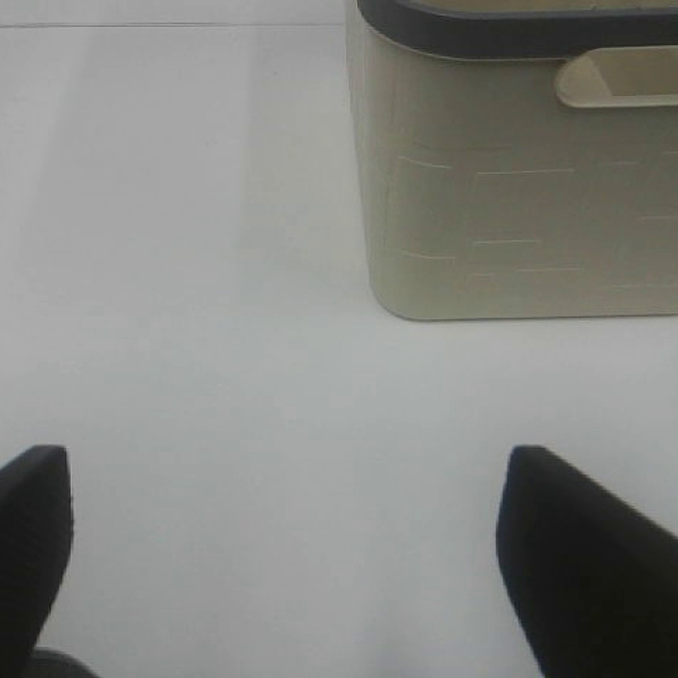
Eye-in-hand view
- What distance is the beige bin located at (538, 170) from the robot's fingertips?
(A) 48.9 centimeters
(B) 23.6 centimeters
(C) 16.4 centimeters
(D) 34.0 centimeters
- (B) 23.6 centimeters
